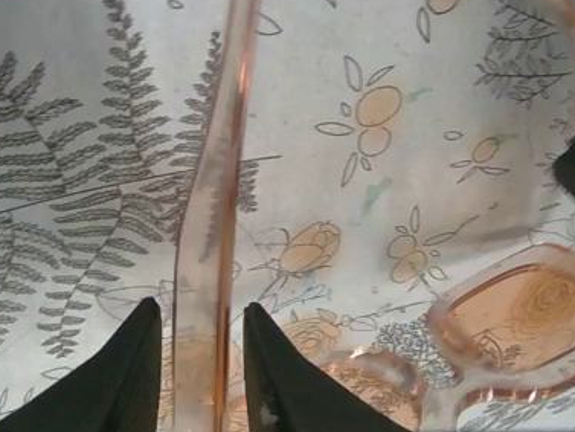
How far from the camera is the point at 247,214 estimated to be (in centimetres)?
17.1

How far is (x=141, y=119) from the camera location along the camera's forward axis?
0.14m

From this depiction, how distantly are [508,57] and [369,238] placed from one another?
0.06m

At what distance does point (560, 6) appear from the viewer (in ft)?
0.58

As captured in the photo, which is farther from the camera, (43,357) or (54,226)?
(43,357)

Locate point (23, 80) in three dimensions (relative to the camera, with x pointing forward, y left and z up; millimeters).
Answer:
(127, 53, 27)

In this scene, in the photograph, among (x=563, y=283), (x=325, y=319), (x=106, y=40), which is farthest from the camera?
(x=563, y=283)

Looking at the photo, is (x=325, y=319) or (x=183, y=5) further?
(x=325, y=319)

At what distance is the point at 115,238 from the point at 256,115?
0.149ft

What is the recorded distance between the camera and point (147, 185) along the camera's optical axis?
0.15 metres

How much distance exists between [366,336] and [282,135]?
8.9 cm

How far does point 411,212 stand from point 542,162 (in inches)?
1.79

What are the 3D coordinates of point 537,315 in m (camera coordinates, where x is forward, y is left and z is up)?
(0.257, -0.093, -0.037)

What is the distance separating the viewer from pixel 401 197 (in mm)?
191

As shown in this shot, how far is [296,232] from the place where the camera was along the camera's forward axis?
0.596 feet

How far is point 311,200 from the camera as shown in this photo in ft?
0.58

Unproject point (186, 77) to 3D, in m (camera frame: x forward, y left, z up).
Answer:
(0.142, 0.022, 0.030)

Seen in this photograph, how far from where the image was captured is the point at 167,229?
0.16 metres

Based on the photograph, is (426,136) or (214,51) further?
(426,136)

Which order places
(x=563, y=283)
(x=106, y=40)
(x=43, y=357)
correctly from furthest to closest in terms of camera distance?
(x=563, y=283), (x=43, y=357), (x=106, y=40)

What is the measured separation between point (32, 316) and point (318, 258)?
8.0cm

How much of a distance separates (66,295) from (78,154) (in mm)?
40

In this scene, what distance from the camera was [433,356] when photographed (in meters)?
0.24
